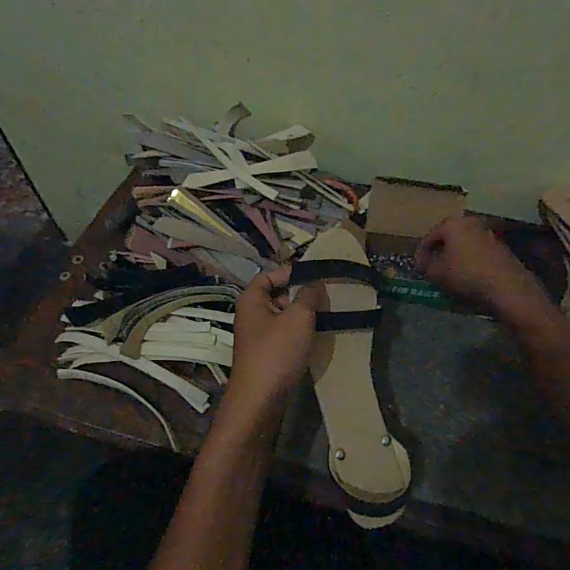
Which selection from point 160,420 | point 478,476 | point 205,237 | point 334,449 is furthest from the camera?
point 205,237

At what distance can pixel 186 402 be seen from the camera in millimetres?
437

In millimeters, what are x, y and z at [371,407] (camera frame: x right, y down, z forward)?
(74, 104, 355)

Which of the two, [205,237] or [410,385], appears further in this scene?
[205,237]

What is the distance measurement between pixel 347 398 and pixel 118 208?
1.422ft

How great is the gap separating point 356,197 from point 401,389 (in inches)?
11.66

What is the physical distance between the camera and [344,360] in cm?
36.4

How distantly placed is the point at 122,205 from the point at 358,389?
0.435 m

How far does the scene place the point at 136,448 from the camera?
1.346 ft

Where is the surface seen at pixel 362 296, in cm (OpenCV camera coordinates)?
(7.0, 1.0, 38.1)

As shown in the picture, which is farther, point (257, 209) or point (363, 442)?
point (257, 209)

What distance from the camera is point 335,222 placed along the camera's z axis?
563 mm

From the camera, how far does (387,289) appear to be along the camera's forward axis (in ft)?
1.663

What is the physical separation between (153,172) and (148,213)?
7.3 cm

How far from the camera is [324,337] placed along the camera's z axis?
0.365 m

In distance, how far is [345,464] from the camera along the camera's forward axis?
1.090 feet

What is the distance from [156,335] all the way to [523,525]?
0.389m

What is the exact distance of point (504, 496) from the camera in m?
0.368

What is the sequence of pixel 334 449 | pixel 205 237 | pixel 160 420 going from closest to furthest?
pixel 334 449 < pixel 160 420 < pixel 205 237

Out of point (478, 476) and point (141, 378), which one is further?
point (141, 378)

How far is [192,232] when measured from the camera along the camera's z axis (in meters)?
0.527

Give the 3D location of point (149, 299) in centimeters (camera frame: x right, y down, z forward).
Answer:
(-15.0, 1.6, 46.3)

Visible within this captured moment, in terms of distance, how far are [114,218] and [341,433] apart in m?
0.435
